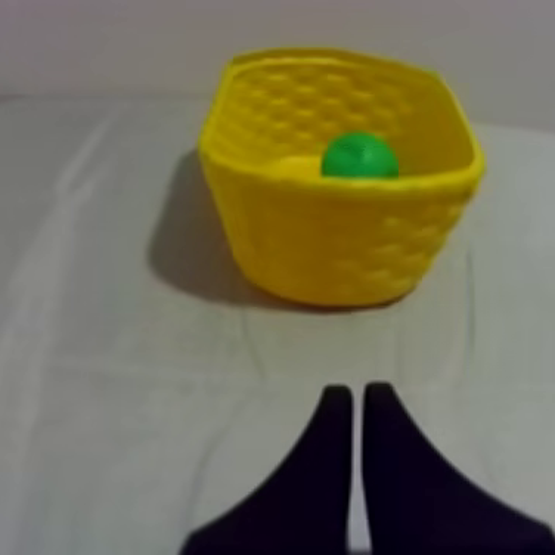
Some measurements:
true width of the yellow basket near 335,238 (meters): 0.17
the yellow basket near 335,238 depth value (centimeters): 35
